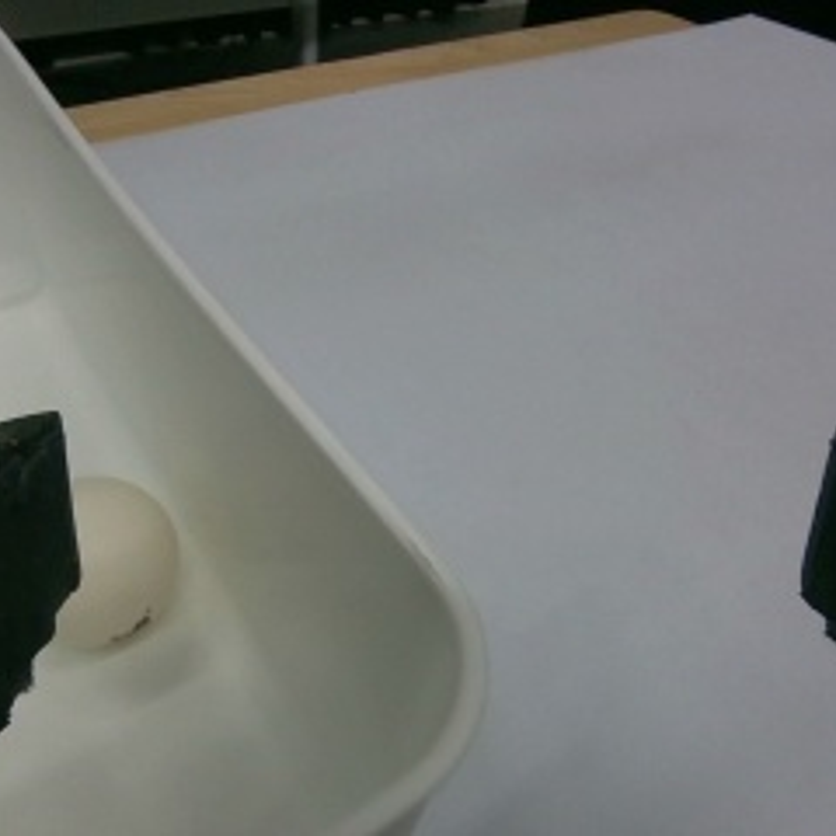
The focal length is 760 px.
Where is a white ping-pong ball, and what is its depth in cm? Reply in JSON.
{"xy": [127, 531], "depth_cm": 17.8}
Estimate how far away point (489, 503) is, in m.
0.234
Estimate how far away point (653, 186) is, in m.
0.397
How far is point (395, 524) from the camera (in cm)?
10.4
